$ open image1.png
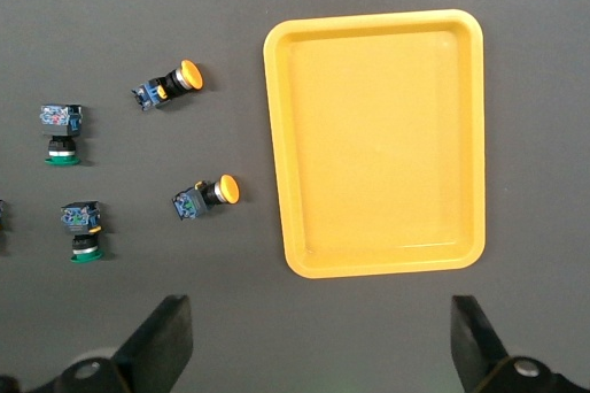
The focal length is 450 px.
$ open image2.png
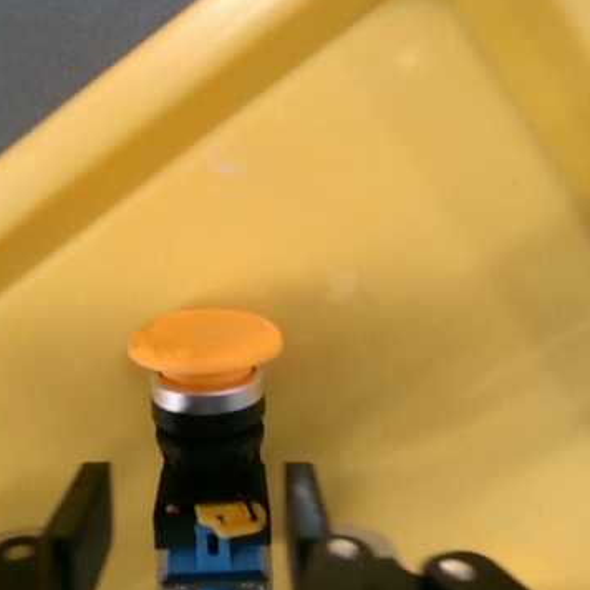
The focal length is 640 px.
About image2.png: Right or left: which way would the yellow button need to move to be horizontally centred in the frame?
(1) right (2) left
(1) right
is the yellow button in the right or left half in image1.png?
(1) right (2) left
(2) left
